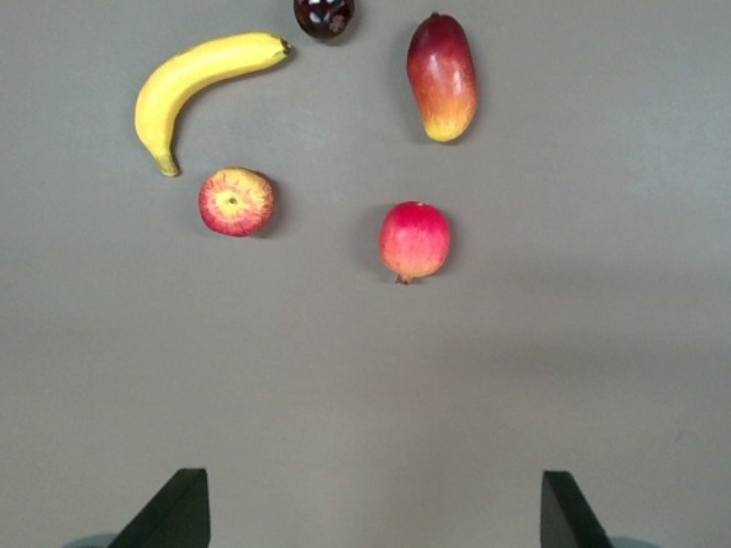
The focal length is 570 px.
**Question:** Is the claim 'the banana is not on the left side of the photo' correct?
[A] no
[B] yes
**Answer:** A

**Question:** Suppose the banana slid a tiny bit left within the picture. Would its on-screen distance from the oblong red-yellow fruit at (439, 61) grow?
[A] yes
[B] no
**Answer:** A

